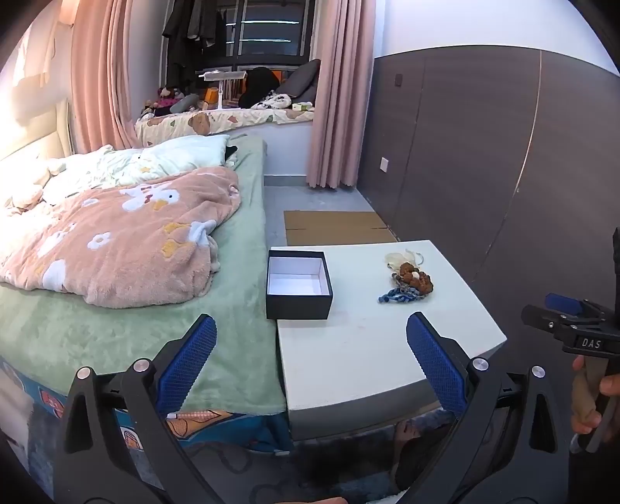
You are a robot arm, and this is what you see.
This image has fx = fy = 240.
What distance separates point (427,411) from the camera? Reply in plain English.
In camera coordinates, point (427,411) has a depth of 59.5cm.
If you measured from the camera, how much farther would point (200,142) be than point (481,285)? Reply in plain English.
Along the depth axis, point (200,142) lies beyond point (481,285) by 16.6cm.
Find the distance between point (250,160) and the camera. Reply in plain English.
Along the camera's viewing axis, point (250,160) is 112.0cm out.
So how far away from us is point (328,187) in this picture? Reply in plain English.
The distance between the camera and point (328,187) comes out to 205.2cm.
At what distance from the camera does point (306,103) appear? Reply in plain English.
Point (306,103) is at a depth of 167.7cm.
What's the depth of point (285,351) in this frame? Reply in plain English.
In this image, the depth of point (285,351) is roughly 34.3cm.
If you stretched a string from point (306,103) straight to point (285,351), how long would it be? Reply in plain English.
A string stretched from point (306,103) to point (285,351) would measure 188.6cm.
